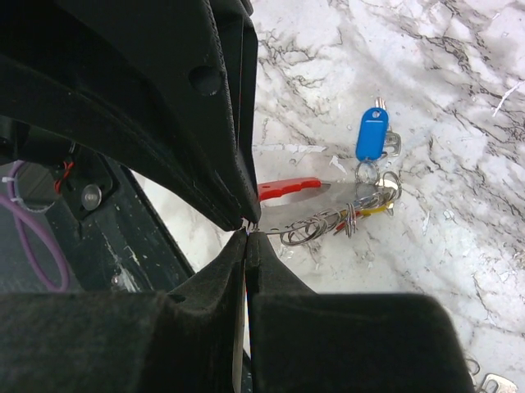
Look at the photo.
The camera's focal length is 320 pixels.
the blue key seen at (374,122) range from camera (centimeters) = 26.0
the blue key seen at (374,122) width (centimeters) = 2.0
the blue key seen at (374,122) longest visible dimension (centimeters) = 4.3
